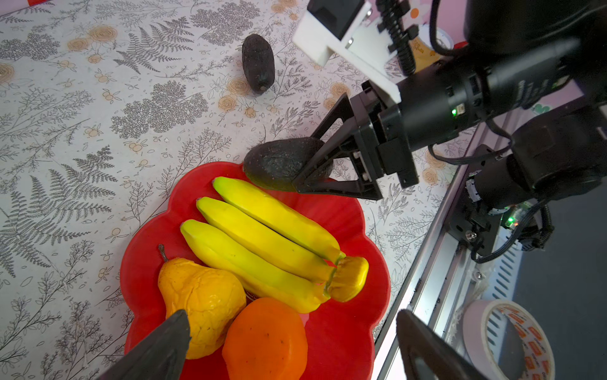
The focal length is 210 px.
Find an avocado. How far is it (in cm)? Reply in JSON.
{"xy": [275, 164], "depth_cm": 20.9}
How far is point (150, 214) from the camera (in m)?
0.257
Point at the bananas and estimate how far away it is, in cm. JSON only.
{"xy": [262, 243], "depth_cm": 22.2}
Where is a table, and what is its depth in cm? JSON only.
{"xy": [99, 131], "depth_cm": 28.8}
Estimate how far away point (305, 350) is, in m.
0.176
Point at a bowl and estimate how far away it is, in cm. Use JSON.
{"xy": [338, 329], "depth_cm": 21.7}
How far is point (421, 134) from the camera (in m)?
0.159
